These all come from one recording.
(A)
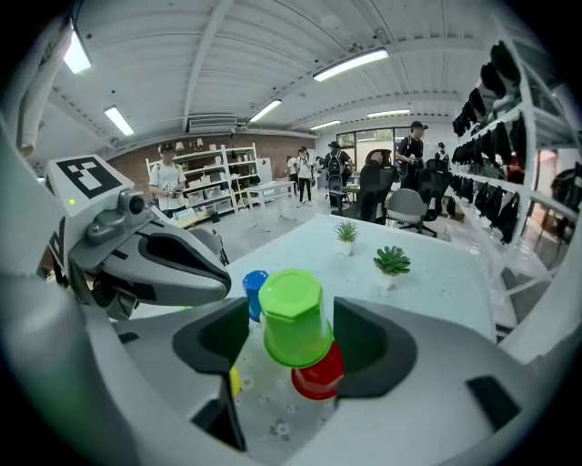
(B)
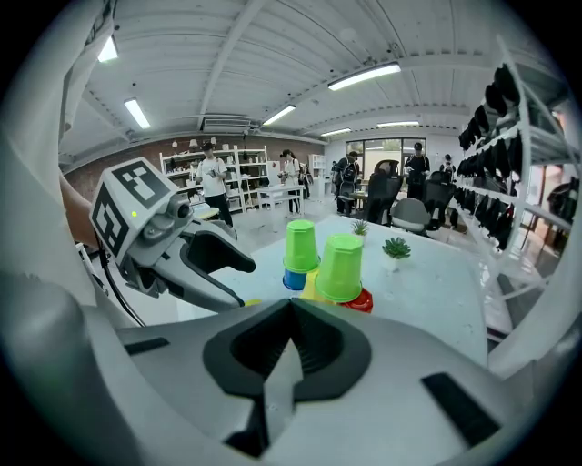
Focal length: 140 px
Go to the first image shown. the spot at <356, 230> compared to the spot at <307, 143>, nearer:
The spot at <356, 230>.
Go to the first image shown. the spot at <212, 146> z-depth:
3.07m.
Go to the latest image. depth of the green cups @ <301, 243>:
0.23m.
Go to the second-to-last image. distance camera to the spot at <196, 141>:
2.85m.
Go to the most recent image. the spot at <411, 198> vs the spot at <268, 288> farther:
The spot at <411, 198>.
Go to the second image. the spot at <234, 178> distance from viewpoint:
3.70m.
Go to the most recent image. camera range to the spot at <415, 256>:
0.35m.
